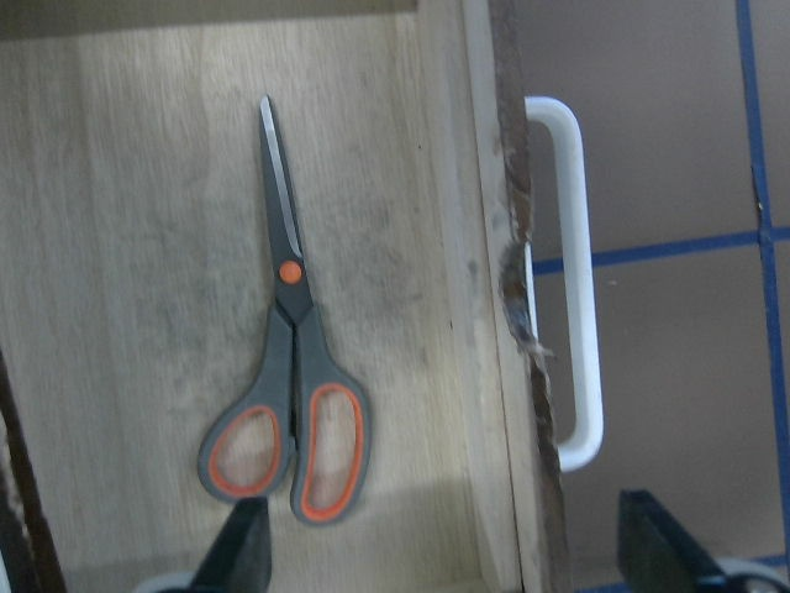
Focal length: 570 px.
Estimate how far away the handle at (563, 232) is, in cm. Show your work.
Actual size ≈ 16.1 cm
Opposite edges: (551, 98), (586, 463)
Size in the image = √((586 - 551)² + (463 - 98)²) = 367 px
Distance from the camera = focal length · actual size / size in the image = 570 · 16.1 / 367 = 25.0 cm
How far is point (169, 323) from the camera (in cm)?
26.1
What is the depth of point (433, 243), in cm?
27.9
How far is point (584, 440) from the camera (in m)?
0.260
